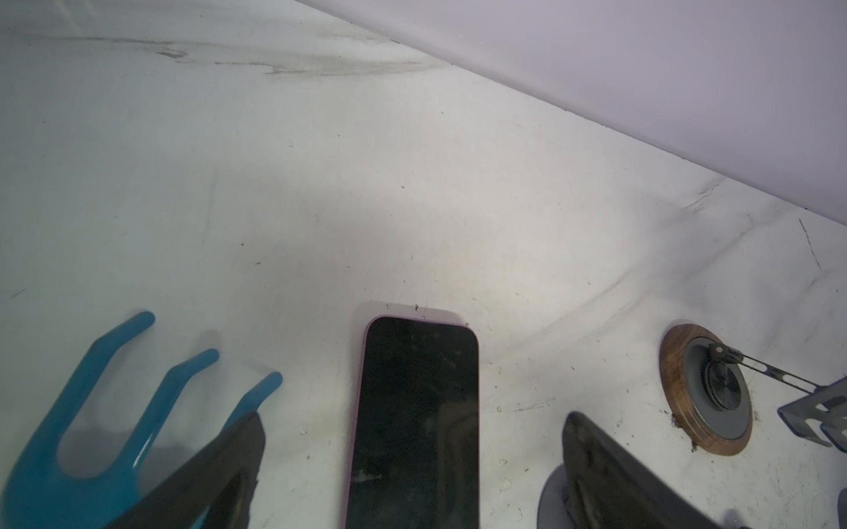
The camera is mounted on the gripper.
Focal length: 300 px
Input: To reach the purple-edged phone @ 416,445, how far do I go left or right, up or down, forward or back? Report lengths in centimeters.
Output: left by 0.0 cm, then down by 6.5 cm, then forward by 3.7 cm
